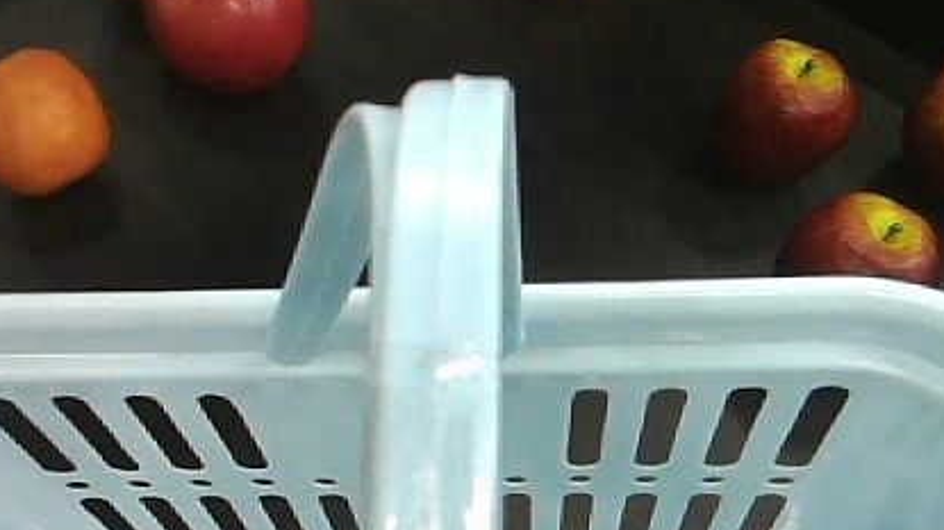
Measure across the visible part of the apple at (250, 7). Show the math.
Physical size: about 8.9 cm
Endpoints: (146, 7), (308, 7)
Size in pixels = 308 - 146 = 162 px
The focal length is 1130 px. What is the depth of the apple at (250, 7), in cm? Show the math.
Depth = focal length * physical size / size in pixels = 1130 * 8.9 / 162 = 62.1 cm
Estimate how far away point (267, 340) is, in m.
0.237
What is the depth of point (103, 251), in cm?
61.0
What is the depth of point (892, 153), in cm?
68.2
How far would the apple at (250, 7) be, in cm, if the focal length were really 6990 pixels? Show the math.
Depth = focal length * physical size / size in pixels = 6990 * 8.9 / 162 = 384.0 cm
